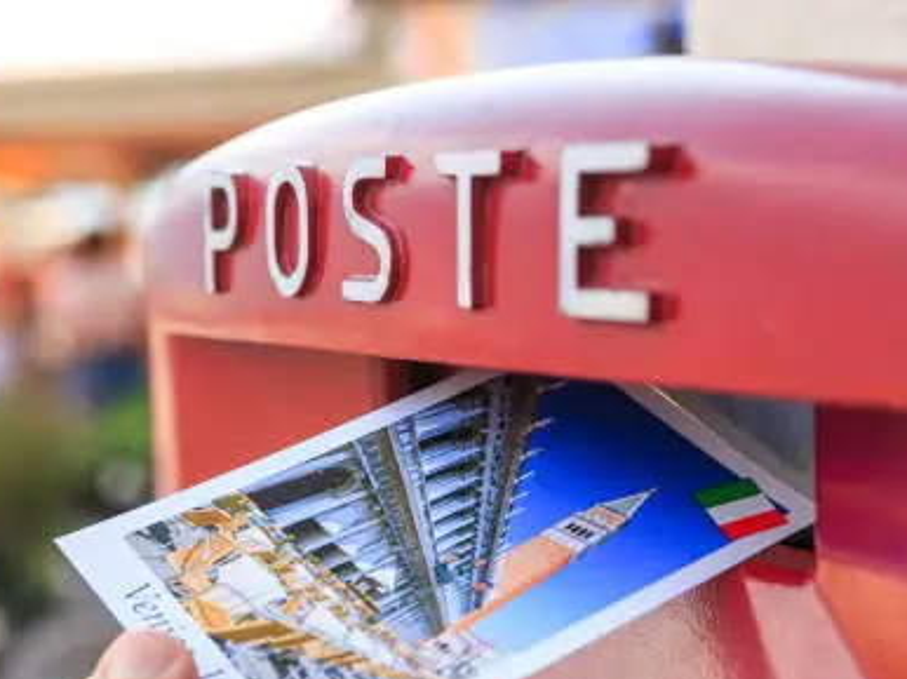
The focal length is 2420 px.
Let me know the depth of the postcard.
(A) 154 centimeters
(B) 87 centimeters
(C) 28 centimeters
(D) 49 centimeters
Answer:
D
